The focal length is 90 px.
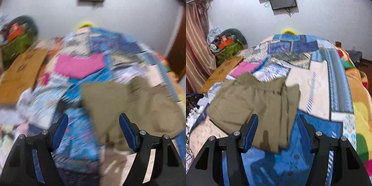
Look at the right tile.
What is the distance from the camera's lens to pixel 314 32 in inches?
45.34

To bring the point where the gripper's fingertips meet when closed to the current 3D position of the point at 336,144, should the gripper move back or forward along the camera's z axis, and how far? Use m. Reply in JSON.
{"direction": "back", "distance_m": 0.072}

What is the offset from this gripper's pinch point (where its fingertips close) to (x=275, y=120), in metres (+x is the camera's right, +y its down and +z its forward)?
(-0.006, 0.016, 0.045)

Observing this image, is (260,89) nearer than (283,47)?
Yes

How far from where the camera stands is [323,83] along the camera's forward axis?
31.2 cm

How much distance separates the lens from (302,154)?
0.462 ft

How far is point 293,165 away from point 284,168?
2.0 cm

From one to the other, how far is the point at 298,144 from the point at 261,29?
1724mm

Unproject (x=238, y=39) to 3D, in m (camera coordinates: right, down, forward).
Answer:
(-0.773, -1.053, 1.354)

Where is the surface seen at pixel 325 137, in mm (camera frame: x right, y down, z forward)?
(41, 38, 62)

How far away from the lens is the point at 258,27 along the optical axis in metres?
1.254

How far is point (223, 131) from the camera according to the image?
0.165 m

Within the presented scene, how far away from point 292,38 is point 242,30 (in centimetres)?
129.0

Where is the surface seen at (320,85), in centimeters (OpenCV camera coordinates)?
(15.7, -2.8, 30.5)

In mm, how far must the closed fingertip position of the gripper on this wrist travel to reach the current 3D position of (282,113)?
59

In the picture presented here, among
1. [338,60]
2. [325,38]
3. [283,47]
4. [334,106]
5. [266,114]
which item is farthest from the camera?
[325,38]

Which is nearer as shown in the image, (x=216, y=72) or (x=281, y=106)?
(x=281, y=106)

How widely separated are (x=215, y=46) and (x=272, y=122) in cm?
200.8

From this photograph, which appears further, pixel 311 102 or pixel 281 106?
pixel 311 102

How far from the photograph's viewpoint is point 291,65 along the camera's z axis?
38.2 cm

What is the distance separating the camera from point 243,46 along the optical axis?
1589mm

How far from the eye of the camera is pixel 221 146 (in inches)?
2.15

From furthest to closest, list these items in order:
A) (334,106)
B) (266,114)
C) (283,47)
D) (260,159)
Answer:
(283,47), (334,106), (266,114), (260,159)

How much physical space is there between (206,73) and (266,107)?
1.765m

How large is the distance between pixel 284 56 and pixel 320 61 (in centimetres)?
18.8

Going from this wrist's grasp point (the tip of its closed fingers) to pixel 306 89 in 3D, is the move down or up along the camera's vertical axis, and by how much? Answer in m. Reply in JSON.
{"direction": "up", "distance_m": 0.054}

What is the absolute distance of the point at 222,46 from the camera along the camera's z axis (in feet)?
3.817
